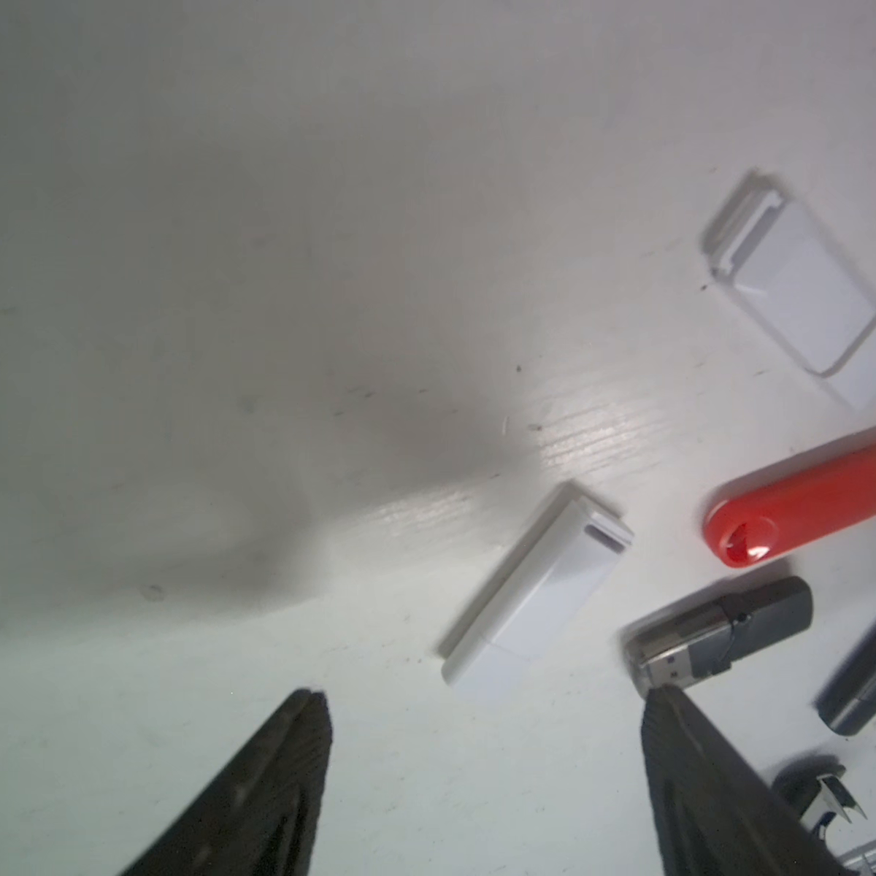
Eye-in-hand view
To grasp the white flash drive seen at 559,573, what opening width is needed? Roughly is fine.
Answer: 2 centimetres.
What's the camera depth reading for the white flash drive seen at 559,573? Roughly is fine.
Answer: 12 centimetres.
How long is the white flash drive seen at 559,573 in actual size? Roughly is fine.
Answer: 6 centimetres.
